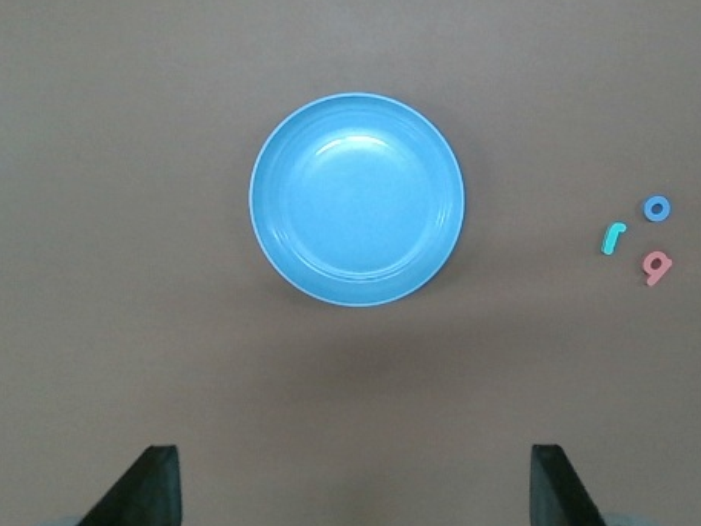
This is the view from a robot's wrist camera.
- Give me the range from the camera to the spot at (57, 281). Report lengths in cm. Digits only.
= 60.5
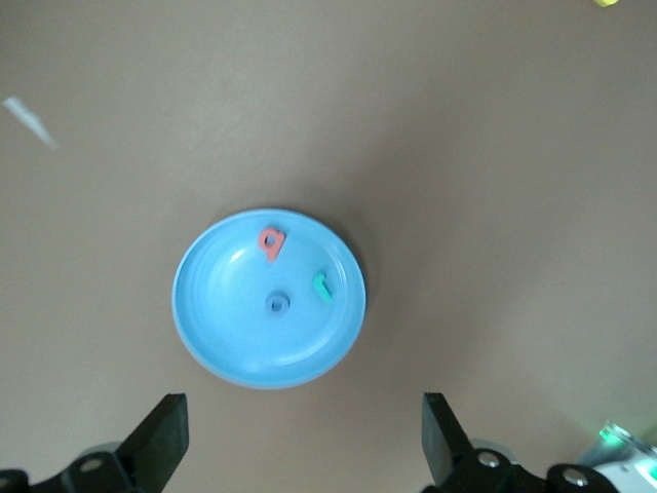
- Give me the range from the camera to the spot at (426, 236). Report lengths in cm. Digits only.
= 43.4
